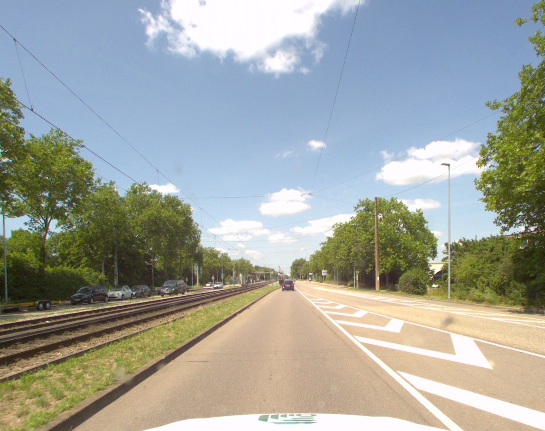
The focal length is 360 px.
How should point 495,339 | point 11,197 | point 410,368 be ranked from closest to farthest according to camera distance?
point 410,368 → point 495,339 → point 11,197

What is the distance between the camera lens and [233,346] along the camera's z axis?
320 inches

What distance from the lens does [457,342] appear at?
8156 mm

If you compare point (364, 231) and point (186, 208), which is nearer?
point (364, 231)

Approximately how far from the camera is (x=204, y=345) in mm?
8196

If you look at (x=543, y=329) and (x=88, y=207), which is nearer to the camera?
(x=543, y=329)

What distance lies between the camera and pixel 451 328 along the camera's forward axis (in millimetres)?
10562

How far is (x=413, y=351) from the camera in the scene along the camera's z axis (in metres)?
7.17

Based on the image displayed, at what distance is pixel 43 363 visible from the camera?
18.7 ft

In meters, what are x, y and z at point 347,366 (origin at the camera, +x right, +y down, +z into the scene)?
(1.34, 2.64, 5.98)

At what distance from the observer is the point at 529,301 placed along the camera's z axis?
699 inches

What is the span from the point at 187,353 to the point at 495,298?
19746 millimetres

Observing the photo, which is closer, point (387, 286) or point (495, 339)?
point (495, 339)

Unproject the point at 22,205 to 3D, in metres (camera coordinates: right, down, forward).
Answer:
(-22.63, -0.66, 33.72)

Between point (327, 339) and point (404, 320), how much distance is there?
537 cm

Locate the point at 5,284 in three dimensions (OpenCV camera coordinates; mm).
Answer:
(-21380, 5535, 28808)

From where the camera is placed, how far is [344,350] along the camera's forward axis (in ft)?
23.8

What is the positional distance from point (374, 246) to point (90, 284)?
3778cm

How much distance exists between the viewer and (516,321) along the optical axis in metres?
12.8

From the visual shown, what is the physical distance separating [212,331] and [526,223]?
18.2 metres

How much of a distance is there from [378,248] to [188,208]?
38.3 meters

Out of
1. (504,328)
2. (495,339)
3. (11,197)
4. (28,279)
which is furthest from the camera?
(28,279)

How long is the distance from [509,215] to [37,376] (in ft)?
58.0
